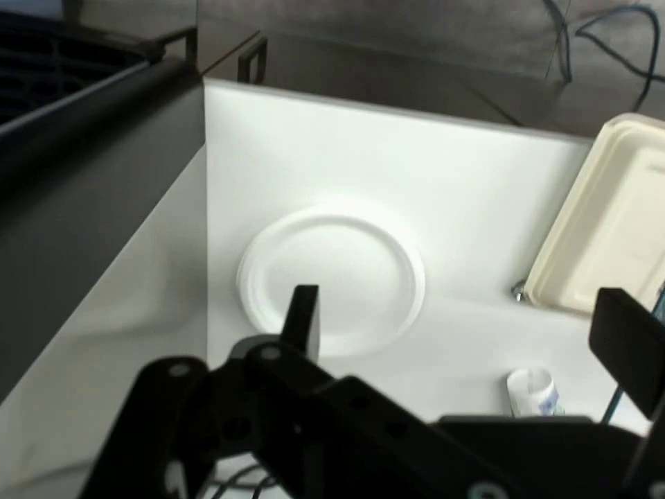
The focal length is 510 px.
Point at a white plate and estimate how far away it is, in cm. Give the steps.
Position in the image: (337, 250)
Edge pixels: (237, 281), (424, 281)
Apparent size = 424 - 237 = 187 px
Actual size ≈ 22.0 cm
Distance = focal length × actual size / apparent size = 510 × 22.0 / 187 = 60.0 cm
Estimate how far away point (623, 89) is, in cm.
130.5
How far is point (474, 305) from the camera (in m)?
0.642
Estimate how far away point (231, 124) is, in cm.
51.6
